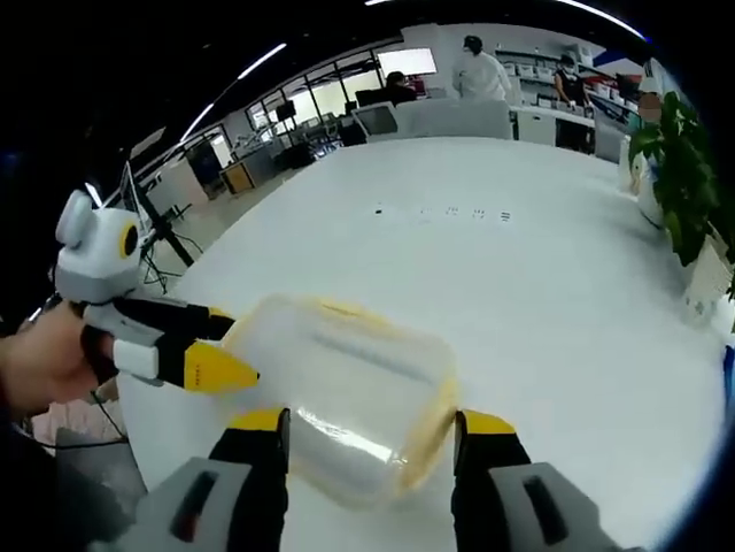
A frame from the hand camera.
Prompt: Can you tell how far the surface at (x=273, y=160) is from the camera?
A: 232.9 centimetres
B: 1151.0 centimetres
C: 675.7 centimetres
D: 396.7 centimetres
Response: D

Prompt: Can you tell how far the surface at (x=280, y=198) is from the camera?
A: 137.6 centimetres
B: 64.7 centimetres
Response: B

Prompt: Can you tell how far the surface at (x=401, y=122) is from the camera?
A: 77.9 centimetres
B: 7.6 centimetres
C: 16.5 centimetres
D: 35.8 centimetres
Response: A

